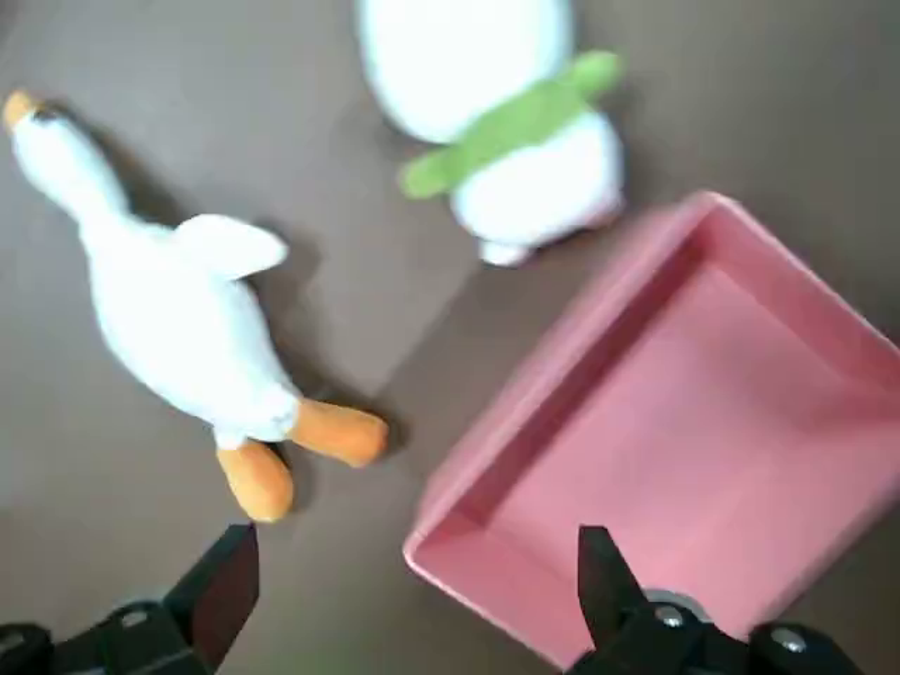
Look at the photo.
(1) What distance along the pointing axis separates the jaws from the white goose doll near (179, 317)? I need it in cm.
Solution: 21.2 centimeters.
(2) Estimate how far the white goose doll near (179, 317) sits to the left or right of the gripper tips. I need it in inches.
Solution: Left 6.9 inches.
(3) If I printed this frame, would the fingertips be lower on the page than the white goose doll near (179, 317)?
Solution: Yes.
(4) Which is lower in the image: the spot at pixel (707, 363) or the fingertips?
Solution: The fingertips.
